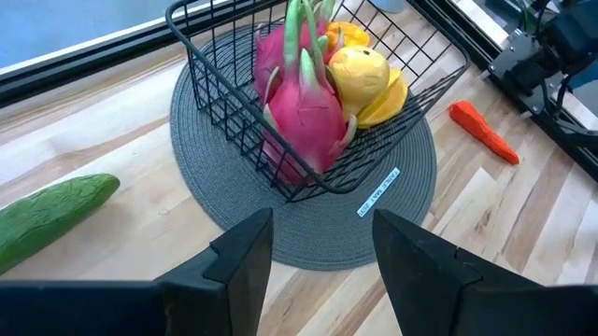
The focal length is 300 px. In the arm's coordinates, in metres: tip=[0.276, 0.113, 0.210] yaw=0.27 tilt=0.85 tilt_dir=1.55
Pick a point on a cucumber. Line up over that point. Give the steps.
Cucumber: pixel (51, 215)
Where the gripper would land: (244, 285)
Offset right in the image: about -0.164 m
Offset up in the image: about 0.045 m
Image right, in the arm's axes = (cos(yaw), sin(yaw)) = (cos(0.27), sin(0.27)) = (0.964, 0.267)
Image up, in the arm's axes = (-sin(yaw), cos(yaw)) = (-0.267, 0.964)
Move = offset right * image right + offset up * image up = -0.164 * (0.964, 0.267) + 0.045 * (-0.267, 0.964) = (-0.170, 0.000) m
Target = tip + move = (0.276, 0.113) + (-0.170, 0.000) = (0.106, 0.113) m
Distance to move = sqrt((-0.170)^2 + 0.000^2) = 0.170 m
Lined up to begin with (within 0.02 m)? 0.170 >= 0.02, so no
